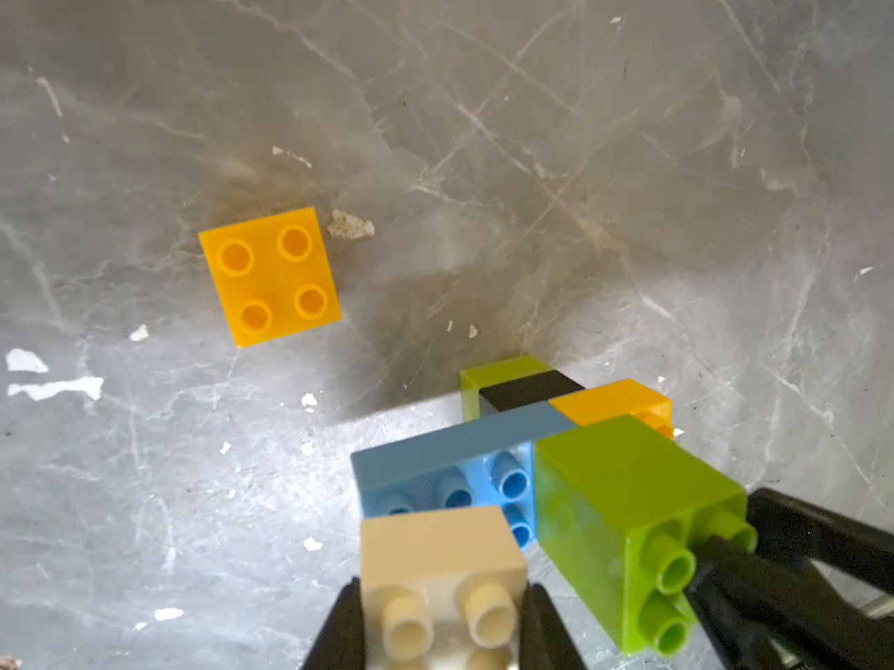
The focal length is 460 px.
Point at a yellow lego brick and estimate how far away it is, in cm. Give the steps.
Location: (267, 259)
Endpoints: (217, 291), (327, 260)
Span in pixels = √((327 − 217)² + (291 − 260)²) = 114 px
True span ≈ 3.1 cm
Depth = focal length × true span / span in pixels = 460 × 3.1 / 114 = 12.5 cm
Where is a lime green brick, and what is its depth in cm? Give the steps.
Location: (633, 499)
Endpoints: (575, 590), (679, 448)
Span in pixels = √((679 − 575)² + (590 − 448)²) = 176 px
True span ≈ 4.0 cm
Depth = focal length × true span / span in pixels = 460 × 4.0 / 176 = 10.5 cm
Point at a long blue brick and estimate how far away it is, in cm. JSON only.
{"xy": [463, 464], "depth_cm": 12.2}
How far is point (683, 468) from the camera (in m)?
0.105
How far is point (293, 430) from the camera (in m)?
0.163
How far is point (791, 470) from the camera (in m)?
0.260
